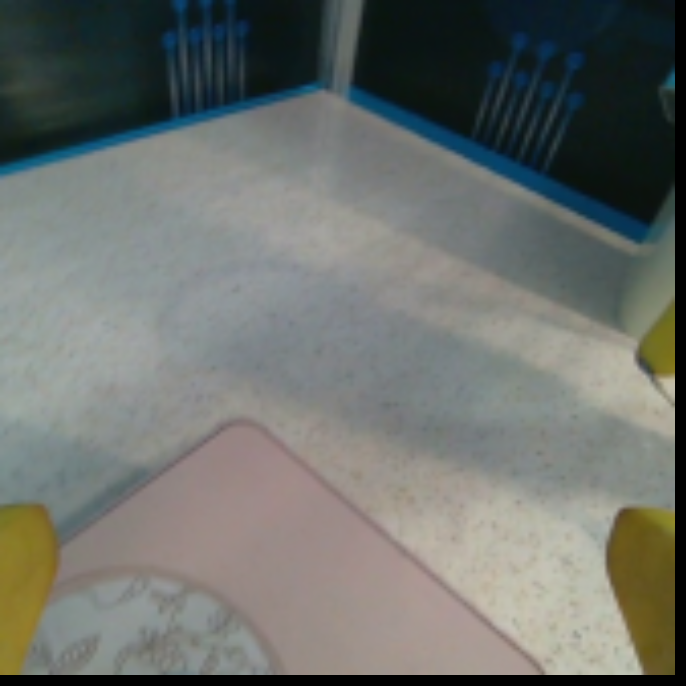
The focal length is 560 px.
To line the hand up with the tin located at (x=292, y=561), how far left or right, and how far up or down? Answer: 1 centimetre to the left, 11 centimetres down
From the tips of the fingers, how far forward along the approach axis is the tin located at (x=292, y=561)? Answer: 9 centimetres
